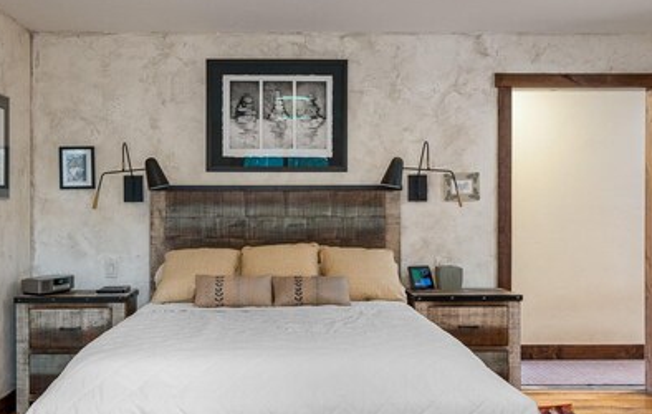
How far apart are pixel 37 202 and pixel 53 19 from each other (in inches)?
49.2

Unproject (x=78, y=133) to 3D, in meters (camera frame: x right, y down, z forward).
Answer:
(-1.72, -0.51, 4.94)

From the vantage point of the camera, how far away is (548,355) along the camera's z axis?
647 cm

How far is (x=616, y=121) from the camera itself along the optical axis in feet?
21.8

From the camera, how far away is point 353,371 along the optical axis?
2.52 m

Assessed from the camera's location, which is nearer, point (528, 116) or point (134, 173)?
point (134, 173)

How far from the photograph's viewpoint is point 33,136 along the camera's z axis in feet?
16.1

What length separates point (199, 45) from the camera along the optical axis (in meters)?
5.01

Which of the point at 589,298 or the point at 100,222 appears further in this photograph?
the point at 589,298

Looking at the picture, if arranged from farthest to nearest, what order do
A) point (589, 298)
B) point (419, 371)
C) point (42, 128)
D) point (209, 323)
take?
point (589, 298) > point (42, 128) > point (209, 323) > point (419, 371)

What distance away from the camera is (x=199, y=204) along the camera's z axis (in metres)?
4.88

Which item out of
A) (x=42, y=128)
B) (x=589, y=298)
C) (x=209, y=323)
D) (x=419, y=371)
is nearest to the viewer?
(x=419, y=371)

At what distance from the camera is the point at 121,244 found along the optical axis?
16.3ft

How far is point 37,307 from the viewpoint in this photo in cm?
439

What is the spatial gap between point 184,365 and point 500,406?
3.57 feet

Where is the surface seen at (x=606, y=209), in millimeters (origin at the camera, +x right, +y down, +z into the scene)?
(2496, 27, 6626)

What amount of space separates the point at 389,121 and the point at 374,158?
0.27 meters

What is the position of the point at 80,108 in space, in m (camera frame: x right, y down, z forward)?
(-1.70, -0.68, 4.94)

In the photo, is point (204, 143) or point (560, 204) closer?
point (204, 143)

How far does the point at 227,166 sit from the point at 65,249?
1.27 m

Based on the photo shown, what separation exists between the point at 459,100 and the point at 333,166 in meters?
1.00

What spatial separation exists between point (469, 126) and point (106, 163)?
2542 millimetres

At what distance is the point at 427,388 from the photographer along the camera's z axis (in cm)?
247
